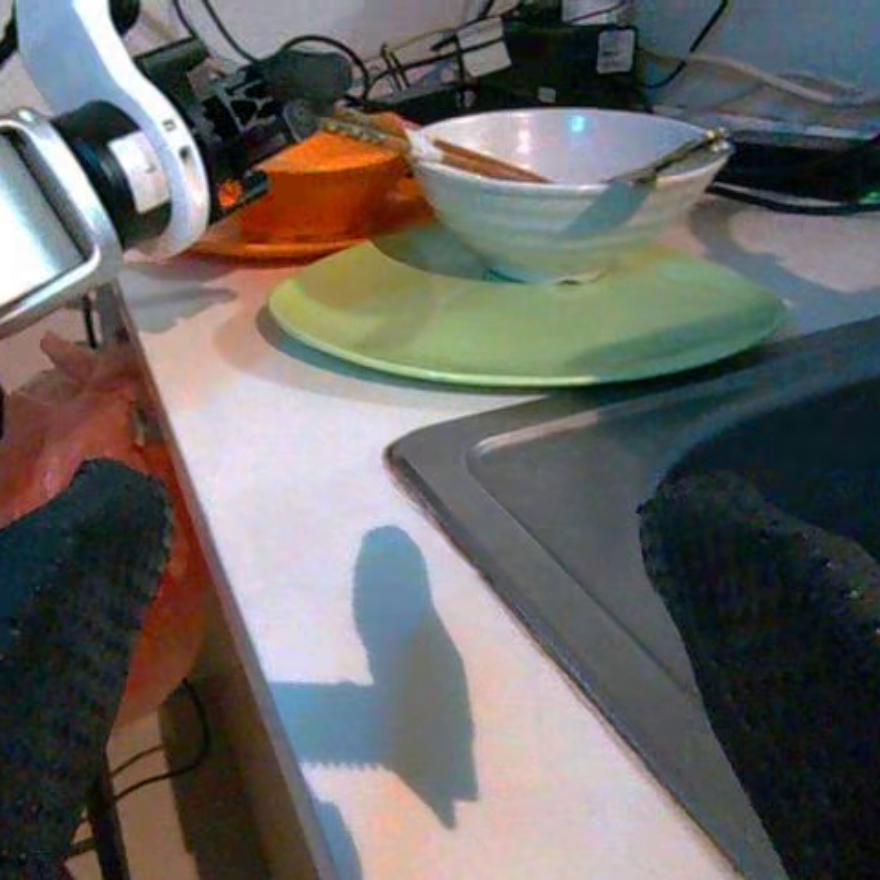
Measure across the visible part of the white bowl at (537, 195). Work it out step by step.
Physical span ~ 12.3 cm
Endpoints: (428, 195), (699, 195)
Apparent span = 699 - 428 = 271 px
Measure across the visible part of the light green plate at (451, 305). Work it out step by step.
Physical span ~ 22.3 cm
Endpoints: (276, 291), (771, 333)
Apparent span = sqrt((771 - 276)**2 + (333 - 291)**2) = 497 px
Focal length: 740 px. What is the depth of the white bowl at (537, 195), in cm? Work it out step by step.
Depth = focal length * physical span / apparent span = 740 * 12.3 / 271 = 33.6 cm
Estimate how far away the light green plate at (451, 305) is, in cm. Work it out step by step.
Depth = focal length * physical span / apparent span = 740 * 22.3 / 497 = 33.2 cm
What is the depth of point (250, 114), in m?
0.284
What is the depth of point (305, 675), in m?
0.179
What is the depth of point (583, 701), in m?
0.164
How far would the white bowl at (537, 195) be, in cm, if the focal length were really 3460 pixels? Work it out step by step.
Depth = focal length * physical span / apparent span = 3460 * 12.3 / 271 = 157.0 cm
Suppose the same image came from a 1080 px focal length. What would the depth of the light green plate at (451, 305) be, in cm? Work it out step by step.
Depth = focal length * physical span / apparent span = 1080 * 22.3 / 497 = 48.5 cm
